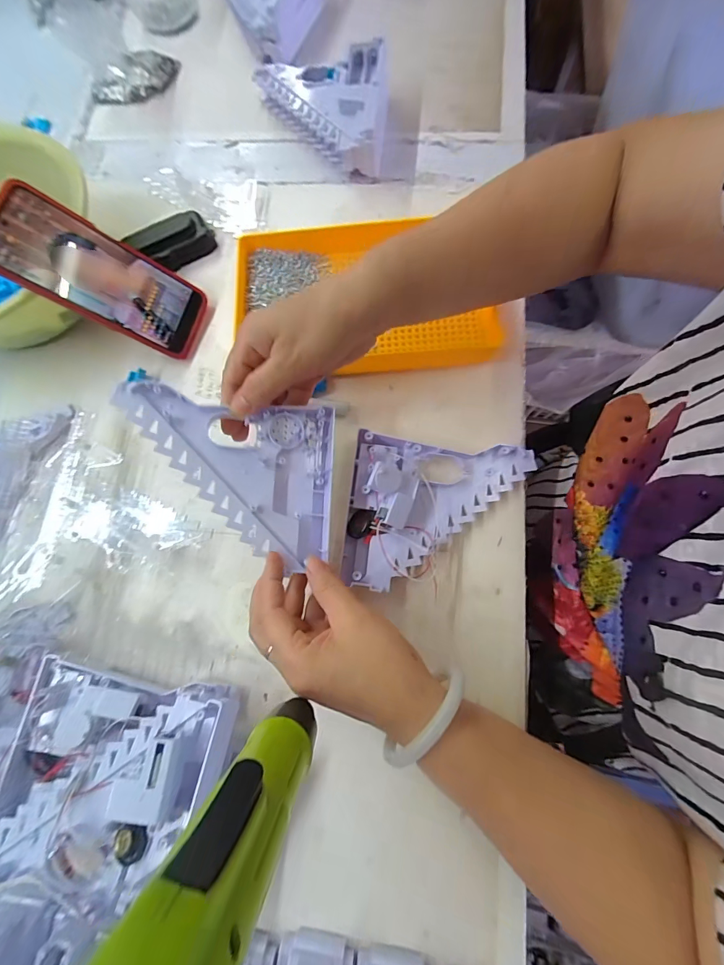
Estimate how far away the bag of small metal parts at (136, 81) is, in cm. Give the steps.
Endpoints: (93, 82), (178, 73)
Actual size: about 10.8 cm
Size in the image = sqrt((178 - 93)^2 + (82 - 73)^2) = 85 px
Focal length: about 370 px
Depth = focal length * actual size / size in the image = 370 * 10.8 / 85 = 47.0 cm
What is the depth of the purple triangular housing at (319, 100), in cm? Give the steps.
Endpoints: (372, 39), (371, 179)
Actual size: about 16.1 cm
Size in the image = sqrt((372 - 371)^2 + (179 - 39)^2) = 140 px
Depth = focal length * actual size / size in the image = 370 * 16.1 / 140 = 42.6 cm
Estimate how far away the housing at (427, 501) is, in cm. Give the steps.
Endpoints: (353, 470), (534, 470)
Actual size: about 15.3 cm
Size in the image = 534 - 353 = 181 px
Depth = focal length * actual size / size in the image = 370 * 15.3 / 181 = 31.3 cm
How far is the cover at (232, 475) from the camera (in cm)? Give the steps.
Endpoints: (118, 407), (332, 407)
Actual size: about 16.6 cm
Size in the image = 332 - 118 = 214 px
Depth = focal length * actual size / size in the image = 370 * 16.6 / 214 = 28.7 cm
